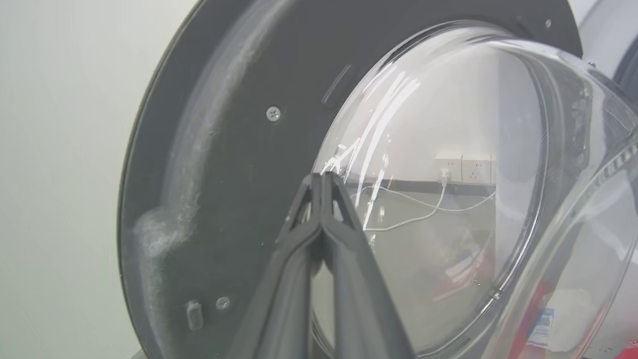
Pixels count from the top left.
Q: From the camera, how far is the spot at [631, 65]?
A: The depth of the spot at [631, 65] is 12.6 in.
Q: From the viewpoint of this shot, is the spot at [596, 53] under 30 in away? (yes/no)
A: Yes.
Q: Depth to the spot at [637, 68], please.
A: The range from the camera to the spot at [637, 68] is 12.5 in.
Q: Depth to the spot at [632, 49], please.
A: The spot at [632, 49] sits 12.3 in from the camera.
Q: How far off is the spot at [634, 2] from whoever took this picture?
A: The distance between the lens and the spot at [634, 2] is 11.4 in.
